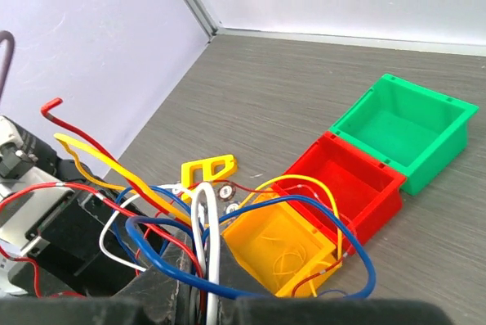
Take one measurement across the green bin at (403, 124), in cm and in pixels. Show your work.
Actual span ≈ 16.7 cm
Opposite edges: (369, 89), (453, 158)
Span in the image = √((453 - 369)² + (158 - 89)²) = 109 px
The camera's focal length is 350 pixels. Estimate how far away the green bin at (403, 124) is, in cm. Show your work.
Distance from the camera = focal length × actual span / span in the image = 350 × 16.7 / 109 = 53.6 cm
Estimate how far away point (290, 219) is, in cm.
57.9
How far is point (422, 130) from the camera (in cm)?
53.2
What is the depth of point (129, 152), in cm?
94.2
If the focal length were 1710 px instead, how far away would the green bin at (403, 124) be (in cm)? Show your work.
Distance from the camera = focal length × actual span / span in the image = 1710 × 16.7 / 109 = 262.0 cm
